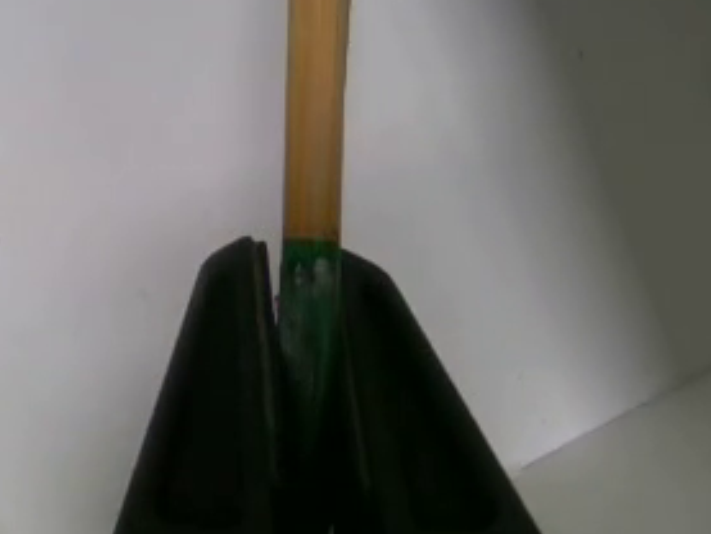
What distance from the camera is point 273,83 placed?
23.7 cm

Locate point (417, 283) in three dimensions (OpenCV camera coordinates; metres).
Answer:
(0.017, 0.005, 0.250)

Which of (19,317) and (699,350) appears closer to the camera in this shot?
(19,317)

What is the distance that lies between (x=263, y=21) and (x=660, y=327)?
15.5 centimetres

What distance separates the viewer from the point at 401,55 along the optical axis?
0.251 meters

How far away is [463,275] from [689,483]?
81 millimetres

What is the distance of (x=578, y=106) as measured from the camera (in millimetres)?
270

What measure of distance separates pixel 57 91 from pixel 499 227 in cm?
13.5

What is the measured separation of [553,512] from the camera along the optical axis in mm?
233

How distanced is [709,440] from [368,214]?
11.2 cm

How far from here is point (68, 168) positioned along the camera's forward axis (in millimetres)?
221

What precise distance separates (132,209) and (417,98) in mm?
90

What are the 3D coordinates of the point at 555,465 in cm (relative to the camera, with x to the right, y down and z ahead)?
(5.8, 5.9, 25.6)

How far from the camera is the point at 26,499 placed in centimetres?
21.7

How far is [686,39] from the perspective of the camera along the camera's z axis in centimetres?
27.9

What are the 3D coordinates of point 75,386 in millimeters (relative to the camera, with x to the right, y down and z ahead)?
(-77, 33, 221)

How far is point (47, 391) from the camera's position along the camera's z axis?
219mm

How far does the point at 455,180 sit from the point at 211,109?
0.076m

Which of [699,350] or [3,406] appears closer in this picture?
[3,406]

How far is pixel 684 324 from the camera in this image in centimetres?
27.9
